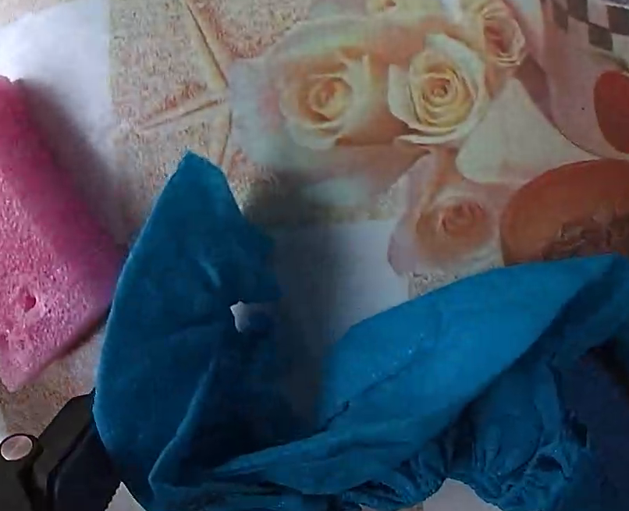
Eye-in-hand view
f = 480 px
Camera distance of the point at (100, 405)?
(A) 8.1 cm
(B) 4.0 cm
(A) 8.1 cm
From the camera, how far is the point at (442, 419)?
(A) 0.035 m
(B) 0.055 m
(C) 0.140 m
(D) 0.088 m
(D) 0.088 m
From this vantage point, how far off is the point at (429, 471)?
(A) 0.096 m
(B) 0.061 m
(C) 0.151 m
(A) 0.096 m
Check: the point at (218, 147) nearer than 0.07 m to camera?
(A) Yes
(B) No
(B) No
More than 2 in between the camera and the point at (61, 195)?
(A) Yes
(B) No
(A) Yes
